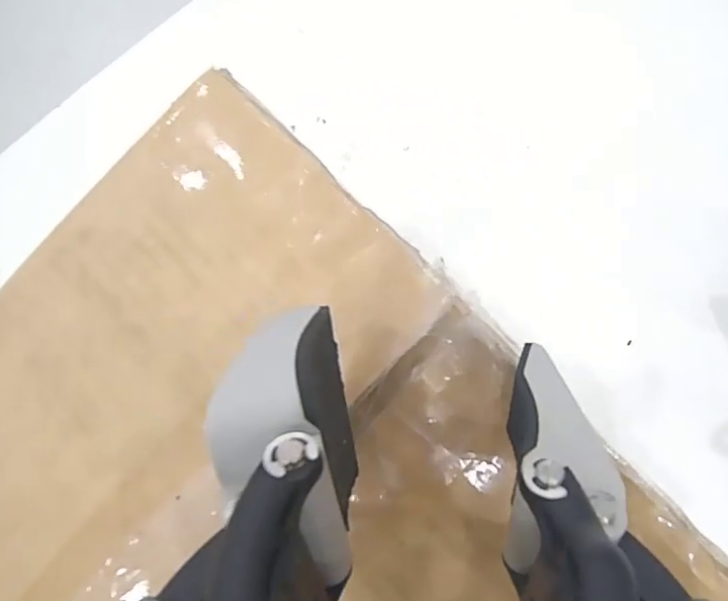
I want to know how far the box @ (50, 397) is from pixel (497, 299).
[A] 9 inches [B] 6 inches
=> A
What is the distance between the camera and the box @ (50, 397)?
[A] 2 inches [B] 4 inches [C] 6 inches [D] 11 inches
=> C
How long would a straight line from pixel (611, 337) to pixel (559, 141) be?
[A] 9 inches [B] 5 inches [C] 14 inches
=> B
